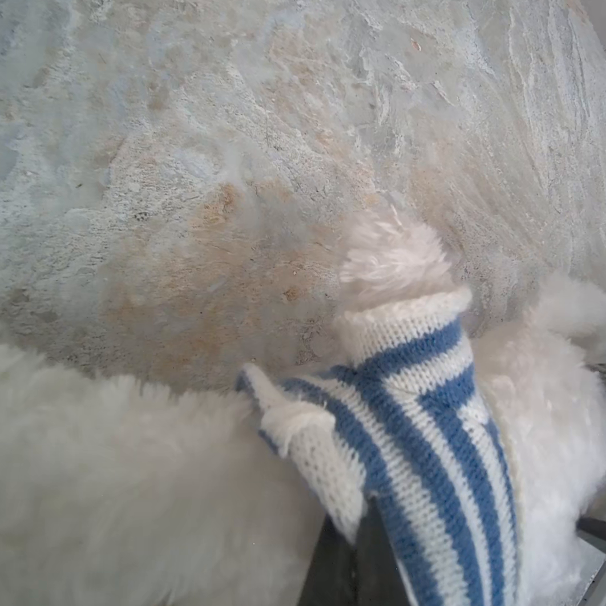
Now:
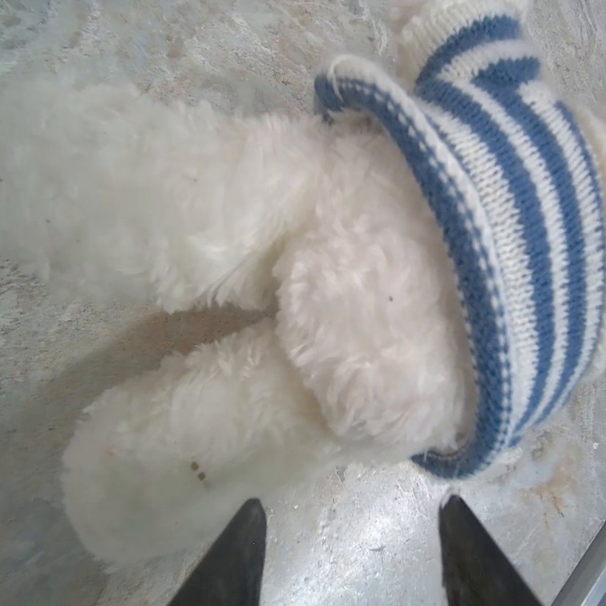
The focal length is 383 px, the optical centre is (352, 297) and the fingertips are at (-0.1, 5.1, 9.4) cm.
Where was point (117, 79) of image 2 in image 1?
[85, 130]
